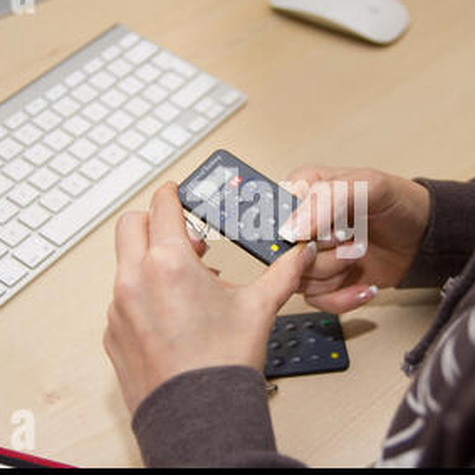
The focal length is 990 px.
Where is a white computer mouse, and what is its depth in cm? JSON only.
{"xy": [343, 5], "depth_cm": 79.8}
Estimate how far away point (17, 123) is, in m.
0.705
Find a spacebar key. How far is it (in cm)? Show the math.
Pixel: (94, 200)
Edges: (46, 237), (143, 161)
Size in the image = √((143 - 46)² + (237 - 161)²) = 123 px
Real size ≈ 8.4 cm
Distance = focal length × real size / size in the image = 990 × 8.4 / 123 = 67.6 cm
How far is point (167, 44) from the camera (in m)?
0.782
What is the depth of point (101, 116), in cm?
71.3
